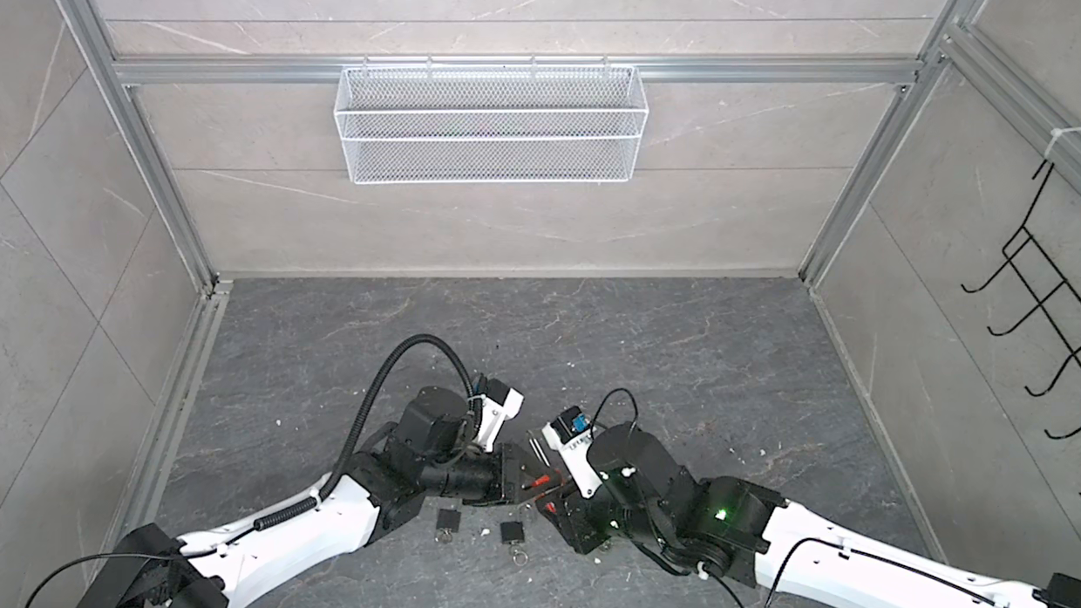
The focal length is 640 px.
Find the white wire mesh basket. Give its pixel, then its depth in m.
(398, 133), 1.023 m
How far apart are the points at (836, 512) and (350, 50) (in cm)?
98.1
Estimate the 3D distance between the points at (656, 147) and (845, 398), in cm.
52.5
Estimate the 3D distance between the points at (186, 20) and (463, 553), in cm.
84.6
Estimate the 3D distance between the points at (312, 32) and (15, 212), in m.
0.451
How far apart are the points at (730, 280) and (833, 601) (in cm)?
82.3
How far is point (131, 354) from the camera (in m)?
1.017
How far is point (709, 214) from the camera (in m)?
1.163
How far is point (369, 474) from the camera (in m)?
0.631
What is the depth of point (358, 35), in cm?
91.3
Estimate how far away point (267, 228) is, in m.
1.189
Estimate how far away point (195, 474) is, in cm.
97.3
